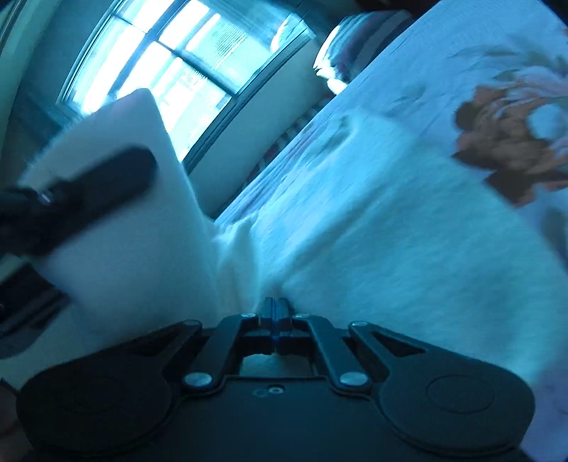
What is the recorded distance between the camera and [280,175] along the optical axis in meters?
0.359

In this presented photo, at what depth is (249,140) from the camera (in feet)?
6.042

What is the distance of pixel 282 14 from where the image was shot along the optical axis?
1.363 m

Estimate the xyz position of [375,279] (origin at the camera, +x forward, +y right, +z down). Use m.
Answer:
(0.136, 0.053, 0.020)

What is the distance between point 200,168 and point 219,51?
938 millimetres

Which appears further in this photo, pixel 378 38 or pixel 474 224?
pixel 378 38

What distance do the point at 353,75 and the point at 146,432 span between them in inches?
50.45

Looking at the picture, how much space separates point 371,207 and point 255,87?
1832 millimetres

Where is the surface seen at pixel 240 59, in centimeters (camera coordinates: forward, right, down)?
(160.1, -27.6, -134.7)

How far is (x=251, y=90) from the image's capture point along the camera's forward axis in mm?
1651

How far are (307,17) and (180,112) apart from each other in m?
1.180

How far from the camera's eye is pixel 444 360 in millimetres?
58

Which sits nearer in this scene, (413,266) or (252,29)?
(413,266)

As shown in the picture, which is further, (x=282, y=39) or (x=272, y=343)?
(x=282, y=39)

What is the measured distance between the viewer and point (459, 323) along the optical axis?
85 mm

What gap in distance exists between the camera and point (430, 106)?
0.170 metres

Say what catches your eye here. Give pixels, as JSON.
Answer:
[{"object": "window", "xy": [170, 71]}]

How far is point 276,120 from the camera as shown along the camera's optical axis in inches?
69.50
